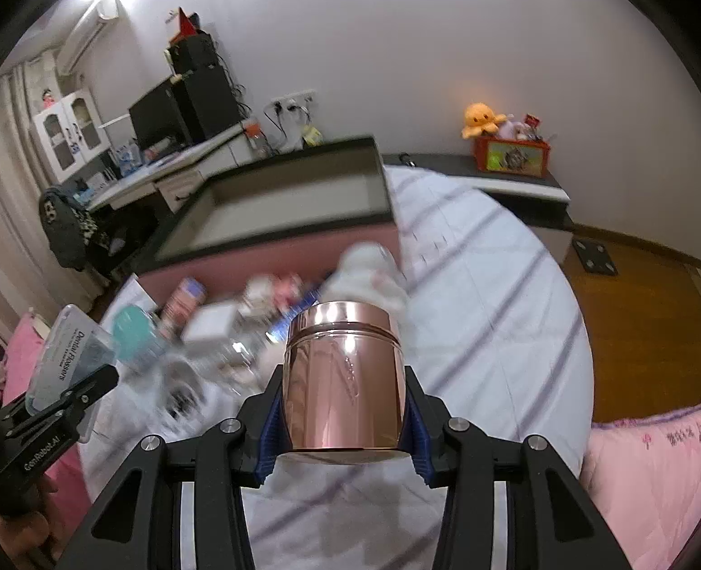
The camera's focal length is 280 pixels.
depth to the lid at (343, 316) ... 9.9 cm.
the spot at pixel (266, 530) to the spot at pixel (306, 438) depth separation ... 3.2 cm.
more distant of the spot at pixel (403, 133) / the spot at pixel (447, 103) ... The spot at pixel (403, 133).
the spot at pixel (250, 158) depth value ... 127.7 cm.
camera-to-spot at pixel (401, 526) distance ... 10.2 cm.
